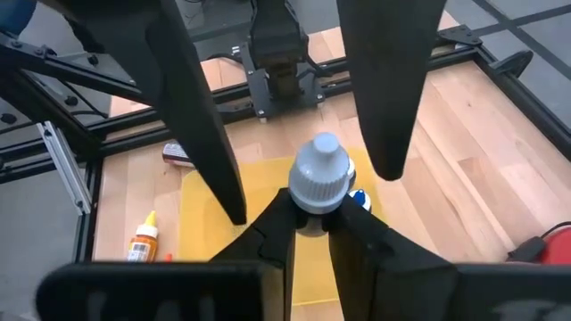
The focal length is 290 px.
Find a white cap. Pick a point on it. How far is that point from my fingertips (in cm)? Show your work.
Where the fingertips would meet: pixel (312, 208), depth ≈ 10.9 cm
White cap: pixel (318, 173), depth ≈ 8.0 cm
Forward = object depth − fingertip depth = 8.0 − 10.9 = -2.9 cm
Right of the fingertips ≈ -0.1 cm
Down from the fingertips ≈ -1.5 cm
Distance = √(forward² + right² + down²) = √((-2.9)² + (-0.1)² + (-1.5)²) = 3.3 cm
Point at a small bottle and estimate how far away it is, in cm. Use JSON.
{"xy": [144, 243], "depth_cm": 39.2}
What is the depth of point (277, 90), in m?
0.503
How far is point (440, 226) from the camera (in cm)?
39.0
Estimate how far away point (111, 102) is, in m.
0.606
